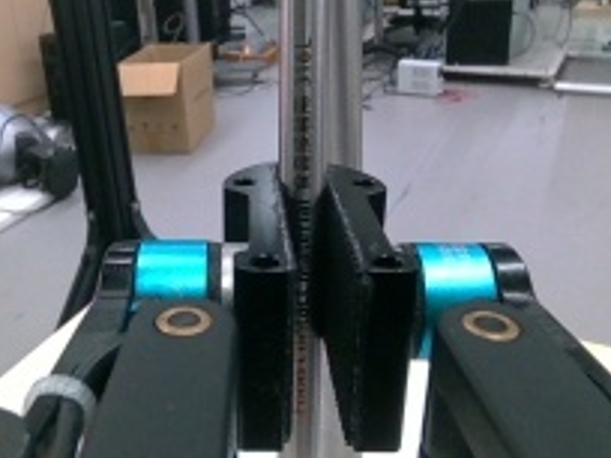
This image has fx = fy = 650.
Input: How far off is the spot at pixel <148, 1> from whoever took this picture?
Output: 3.4m.
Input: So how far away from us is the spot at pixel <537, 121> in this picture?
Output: 2.8m.
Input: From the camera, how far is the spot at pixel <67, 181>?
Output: 2.2m.
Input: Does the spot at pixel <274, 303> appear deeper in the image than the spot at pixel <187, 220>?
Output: No.
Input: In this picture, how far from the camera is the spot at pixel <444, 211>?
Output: 2.1m.
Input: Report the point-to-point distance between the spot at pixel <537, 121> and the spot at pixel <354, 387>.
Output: 2.9m.
